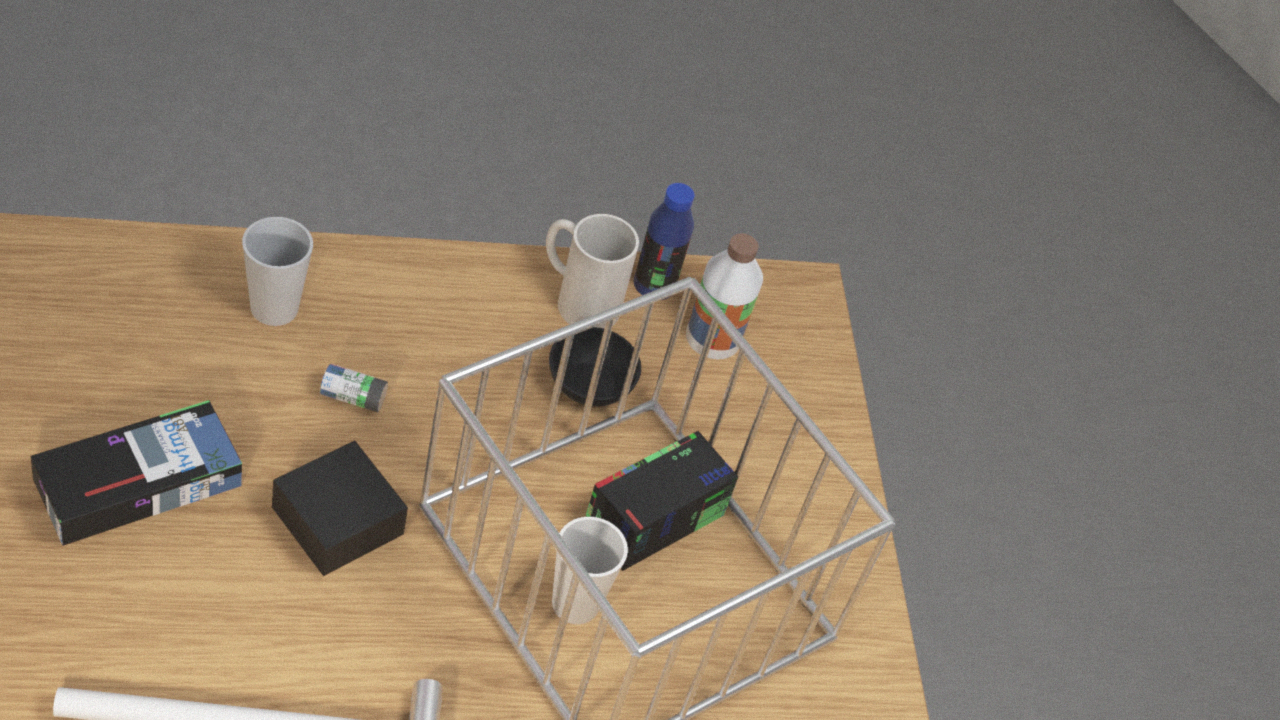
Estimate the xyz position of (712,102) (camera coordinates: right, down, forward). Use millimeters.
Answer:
(140, -499, 3674)

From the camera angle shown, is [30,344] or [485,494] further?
[30,344]

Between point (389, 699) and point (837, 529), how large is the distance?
44.1cm

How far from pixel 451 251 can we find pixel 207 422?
1.222ft

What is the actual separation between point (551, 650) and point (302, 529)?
0.270 metres

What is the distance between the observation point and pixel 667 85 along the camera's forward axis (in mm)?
3681

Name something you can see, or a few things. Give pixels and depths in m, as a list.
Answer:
- cup (276, 268): 1.887 m
- battery (354, 387): 1.902 m

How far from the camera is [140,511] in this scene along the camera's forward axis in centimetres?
178.4

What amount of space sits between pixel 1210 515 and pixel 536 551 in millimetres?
1761

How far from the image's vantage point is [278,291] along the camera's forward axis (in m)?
1.920

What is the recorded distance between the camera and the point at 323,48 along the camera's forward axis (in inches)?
140.59

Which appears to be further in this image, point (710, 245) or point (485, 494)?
point (710, 245)

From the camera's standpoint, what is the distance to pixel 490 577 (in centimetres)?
182.6

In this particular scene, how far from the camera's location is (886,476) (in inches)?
124.82

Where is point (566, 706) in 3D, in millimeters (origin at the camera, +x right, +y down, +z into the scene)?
(-67, 318, 1741)

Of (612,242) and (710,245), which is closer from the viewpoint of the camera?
(612,242)

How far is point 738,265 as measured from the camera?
1.960 m

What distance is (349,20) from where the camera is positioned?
143.01 inches
